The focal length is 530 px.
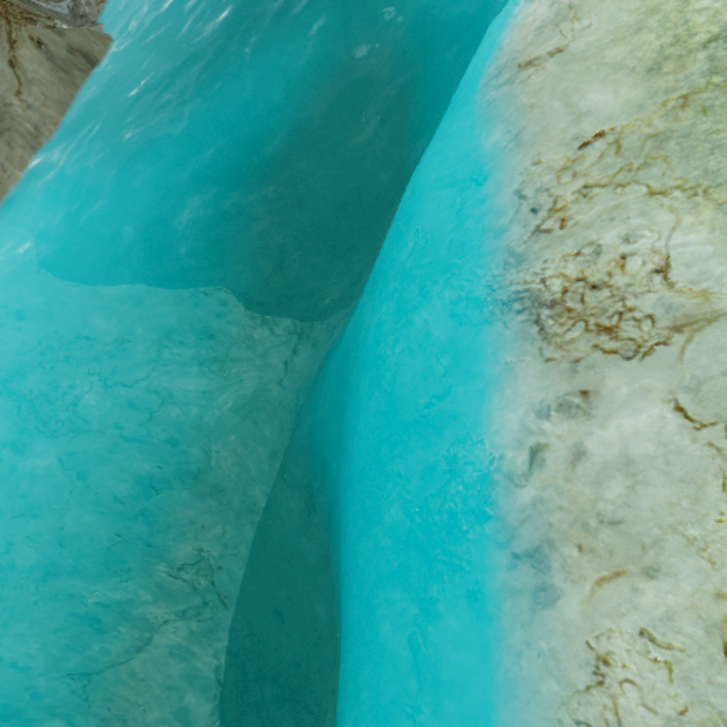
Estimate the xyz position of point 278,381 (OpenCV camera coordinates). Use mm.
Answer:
(-2056, 478, 12544)

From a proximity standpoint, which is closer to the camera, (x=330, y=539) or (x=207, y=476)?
(x=330, y=539)

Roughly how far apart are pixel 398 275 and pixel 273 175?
10268 millimetres

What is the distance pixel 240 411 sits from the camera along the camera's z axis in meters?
12.3

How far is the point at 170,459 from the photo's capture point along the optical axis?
1164cm

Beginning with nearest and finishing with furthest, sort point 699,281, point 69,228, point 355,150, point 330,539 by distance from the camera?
point 699,281, point 330,539, point 69,228, point 355,150

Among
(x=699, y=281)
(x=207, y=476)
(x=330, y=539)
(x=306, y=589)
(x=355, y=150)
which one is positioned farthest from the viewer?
(x=355, y=150)

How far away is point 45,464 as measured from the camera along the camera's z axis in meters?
10.6

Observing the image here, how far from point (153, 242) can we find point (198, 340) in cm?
316

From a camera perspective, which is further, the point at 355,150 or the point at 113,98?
the point at 355,150

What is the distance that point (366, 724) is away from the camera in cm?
532

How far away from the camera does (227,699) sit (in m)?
11.3

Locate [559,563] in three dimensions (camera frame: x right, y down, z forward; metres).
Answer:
(1.52, 1.57, 4.17)

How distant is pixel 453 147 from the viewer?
7196mm

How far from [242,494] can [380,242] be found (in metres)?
7.12

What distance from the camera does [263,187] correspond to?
15845 mm

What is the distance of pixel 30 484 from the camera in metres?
10.4

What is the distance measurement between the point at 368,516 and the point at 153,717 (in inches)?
335

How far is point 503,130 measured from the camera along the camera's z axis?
662 cm

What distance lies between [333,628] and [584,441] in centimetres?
720

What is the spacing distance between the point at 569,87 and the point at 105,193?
38.8 feet

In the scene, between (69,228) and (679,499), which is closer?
(679,499)

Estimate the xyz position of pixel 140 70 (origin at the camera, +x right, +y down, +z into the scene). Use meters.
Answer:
(-5.93, -7.65, 14.29)
